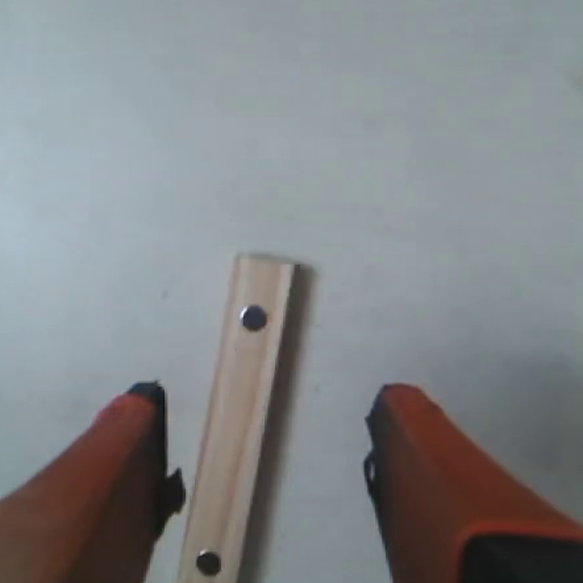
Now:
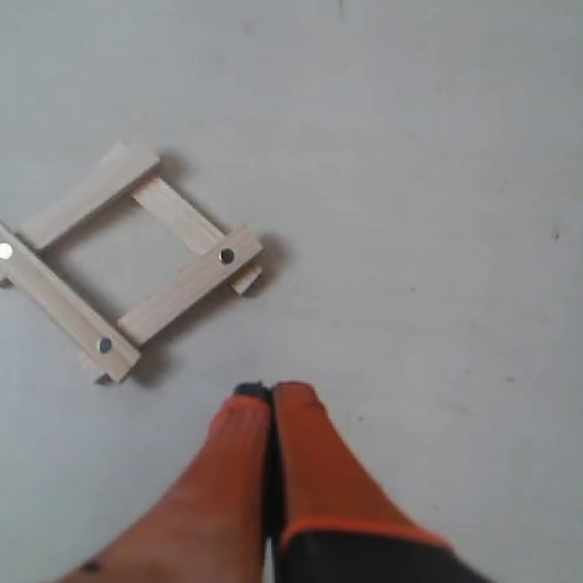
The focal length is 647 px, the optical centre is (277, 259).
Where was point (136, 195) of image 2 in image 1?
out of view
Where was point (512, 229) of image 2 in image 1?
out of view
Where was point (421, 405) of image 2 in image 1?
out of view
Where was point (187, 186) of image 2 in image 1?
out of view
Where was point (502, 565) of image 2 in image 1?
out of view
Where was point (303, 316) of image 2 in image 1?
out of view
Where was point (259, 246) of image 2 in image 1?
out of view
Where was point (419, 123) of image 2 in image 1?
out of view
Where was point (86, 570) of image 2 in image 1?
on the gripper
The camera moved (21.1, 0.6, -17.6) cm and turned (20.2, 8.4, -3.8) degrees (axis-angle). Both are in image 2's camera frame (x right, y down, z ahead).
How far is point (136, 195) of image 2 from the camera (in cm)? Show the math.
Match in image 1: out of view, so can't triangulate
Depth by eye ≈ 35.2 cm
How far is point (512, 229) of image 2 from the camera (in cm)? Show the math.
Match in image 1: out of view, so can't triangulate
Depth by eye ≈ 34.1 cm
